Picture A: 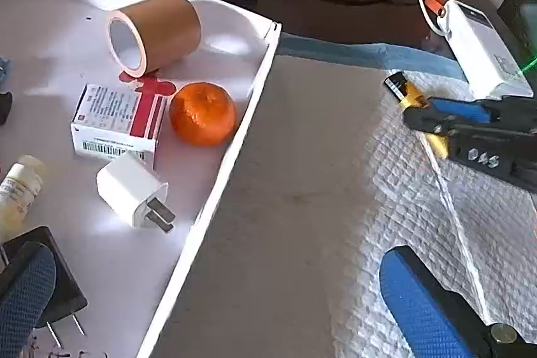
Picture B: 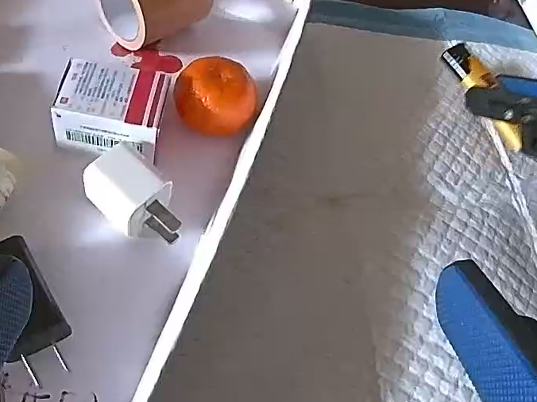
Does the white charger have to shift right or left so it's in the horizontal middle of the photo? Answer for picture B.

right

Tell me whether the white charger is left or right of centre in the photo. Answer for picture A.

left

